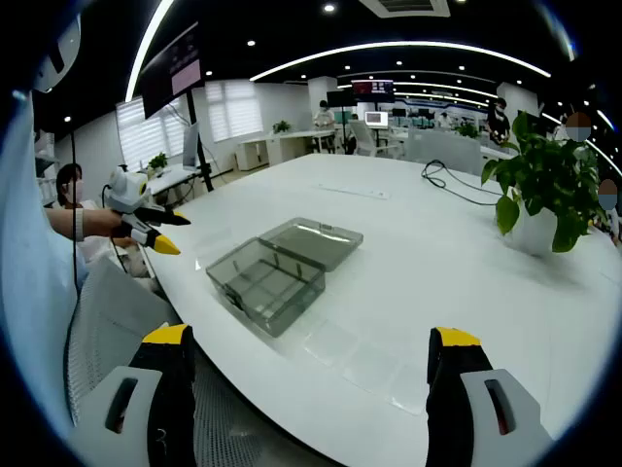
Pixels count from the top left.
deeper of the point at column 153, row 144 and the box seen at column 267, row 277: the point at column 153, row 144
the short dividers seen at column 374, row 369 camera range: 19 cm
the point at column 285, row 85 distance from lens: 489 cm
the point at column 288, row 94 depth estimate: 508 cm
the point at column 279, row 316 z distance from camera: 23 cm
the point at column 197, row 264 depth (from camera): 39 cm
